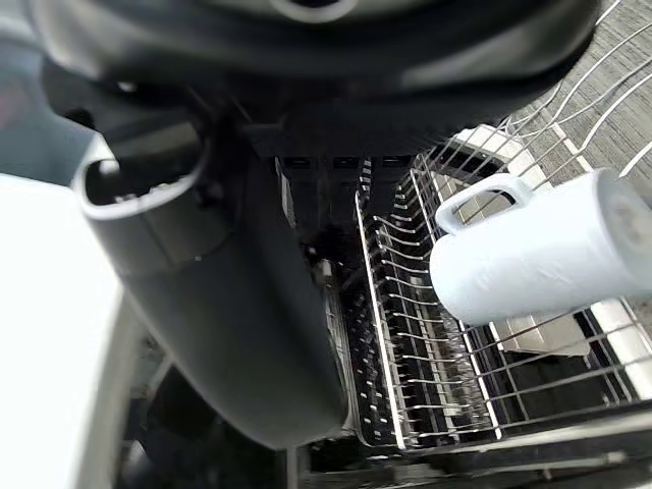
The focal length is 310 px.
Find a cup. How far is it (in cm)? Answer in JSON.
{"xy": [568, 249], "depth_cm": 15.8}
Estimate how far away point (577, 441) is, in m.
0.212
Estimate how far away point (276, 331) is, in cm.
6.3
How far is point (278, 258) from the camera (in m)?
0.061
